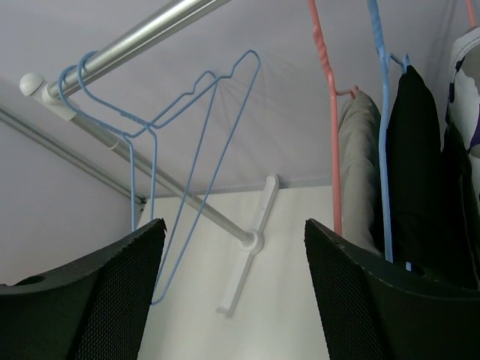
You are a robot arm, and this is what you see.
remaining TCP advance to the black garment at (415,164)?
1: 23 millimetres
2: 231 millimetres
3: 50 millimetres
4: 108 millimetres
4
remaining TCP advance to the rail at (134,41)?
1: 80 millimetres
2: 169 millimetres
2
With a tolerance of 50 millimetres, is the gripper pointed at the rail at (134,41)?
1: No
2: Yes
1
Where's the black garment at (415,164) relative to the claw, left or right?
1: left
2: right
2
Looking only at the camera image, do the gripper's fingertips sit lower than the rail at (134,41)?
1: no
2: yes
2
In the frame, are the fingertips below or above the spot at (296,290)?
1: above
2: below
1
